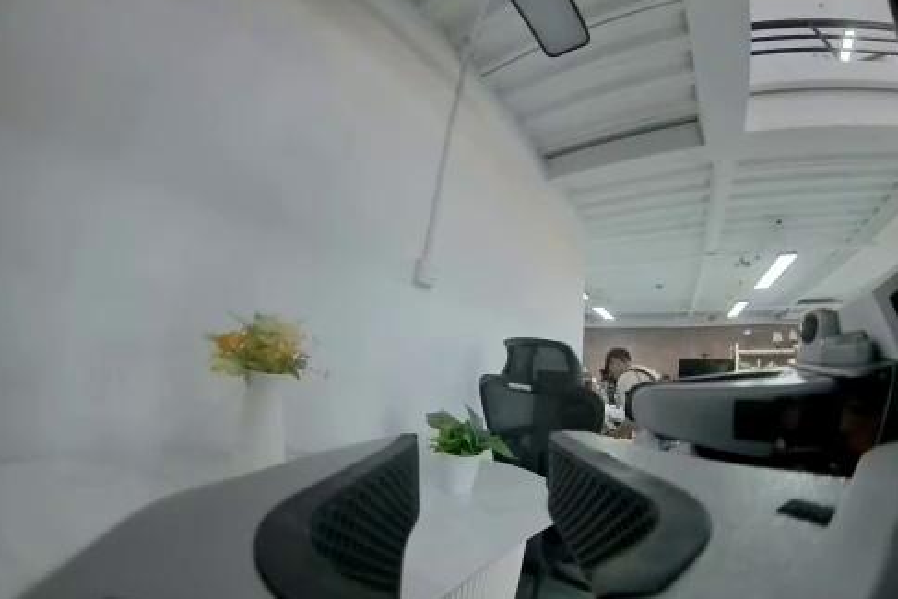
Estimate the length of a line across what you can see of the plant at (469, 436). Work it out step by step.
Actual size: about 10.3 cm
Endpoints: (469, 456), (471, 410)
Apparent size = sqrt((471 - 469)^2 + (456 - 410)^2) = 46 px
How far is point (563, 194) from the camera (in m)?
2.492
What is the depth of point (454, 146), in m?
1.165
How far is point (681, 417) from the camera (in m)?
0.115
